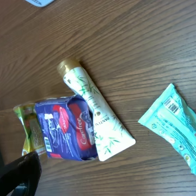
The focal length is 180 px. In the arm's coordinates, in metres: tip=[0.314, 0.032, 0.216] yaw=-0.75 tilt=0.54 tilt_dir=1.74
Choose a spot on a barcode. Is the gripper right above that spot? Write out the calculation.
Barcode: at (171, 106)
Where the gripper would land: (181, 107)
Error right in the picture ≈ -0.016 m
Error up in the picture ≈ -0.001 m
Picture right, in the arm's axes = (cos(yaw), sin(yaw)) = (cos(-0.75), sin(-0.75)) = (0.732, -0.682)
Picture up, in the arm's axes = (-sin(yaw), cos(yaw)) = (0.682, 0.732)
Move = error right × picture right + error up × picture up = -0.016 × (0.732, -0.682) + (-0.001) × (0.682, 0.732) = (-0.012, 0.010) m
Target = tip + move = (0.314, 0.032) + (-0.012, 0.010) = (0.302, 0.042) m
Distance to move = √((-0.012)² + 0.010²) = 0.016 m
Lined up (within 0.02 m)? 0.016 < 0.02, so yes
